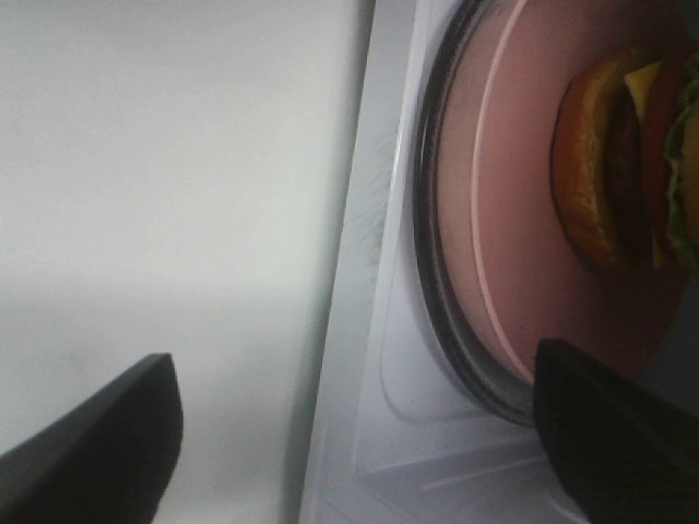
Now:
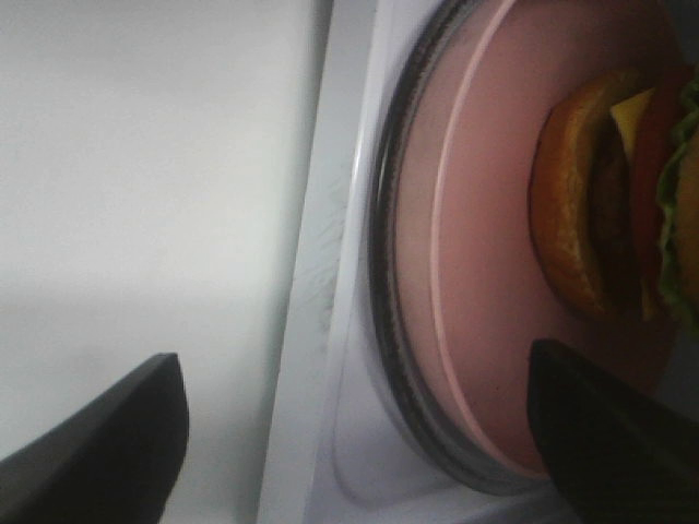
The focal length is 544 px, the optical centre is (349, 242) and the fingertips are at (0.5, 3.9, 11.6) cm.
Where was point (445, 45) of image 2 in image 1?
[478, 19]
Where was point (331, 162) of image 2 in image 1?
[377, 123]
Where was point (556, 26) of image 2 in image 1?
[576, 5]
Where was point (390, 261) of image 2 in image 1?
[432, 205]
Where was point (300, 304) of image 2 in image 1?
[351, 245]
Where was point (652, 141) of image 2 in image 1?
[661, 104]
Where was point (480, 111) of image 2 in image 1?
[508, 81]
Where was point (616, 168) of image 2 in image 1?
[629, 129]
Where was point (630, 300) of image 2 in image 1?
[641, 252]
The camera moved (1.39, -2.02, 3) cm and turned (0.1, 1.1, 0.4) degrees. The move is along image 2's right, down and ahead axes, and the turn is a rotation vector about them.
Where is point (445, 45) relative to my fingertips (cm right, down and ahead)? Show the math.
Same point in image 1: (478, 19)
Lens distortion: small, but the point shifts too little to triangulate reliably
Depth ≈ 18.3 cm
Right of the camera = (x − centre x) × depth / focal length = (445 − 349) × 18.3 / 544 = 3.2 cm
Down from the camera = (y − centre y) × depth / focal length = (45 − 242) × 18.3 / 544 = -6.6 cm
From the fingertips = (right, down, depth) − fingertips = (3.2, -6.6, 18.3) − (0.5, 3.9, 11.6) = (2.7, -10.5, 6.7) cm
Would the fingertips close on that exact spot? no
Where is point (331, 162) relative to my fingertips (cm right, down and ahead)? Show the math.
Same point in image 1: (377, 123)
Lens distortion: small
Without the rotation = (377, 123) rotated by (-0.1, -1.1, -0.4) degrees = (366, 124)
Shift in y = 124 − 162 = -38 px
Pixels from centre = 124 − 242 = -118 px
Depth = (focal length × move down − pixels from centre × move ahead) / shift = (544 × (-2.02) − (-118) × 3) / (-38) = (-1098.88 − (-354)) / (-38) = -744.88 / (-38) = 19.6 cm
Right of the camera = (x − centre x) × depth / focal length = (331 − 349) × 19.6 / 544 = -0.6 cm
Down from the camera = (y − centre y) × depth / focal length = (162 − 242) × 19.6 / 544 = -2.9 cm
From the fingertips = (right, down, depth) − fingertips = (-0.6, -2.9, 19.6) − (0.5, 3.9, 11.6) = (-1.1, -6.8, 8.0) cm
Would the fingertips close on that exact spot? no
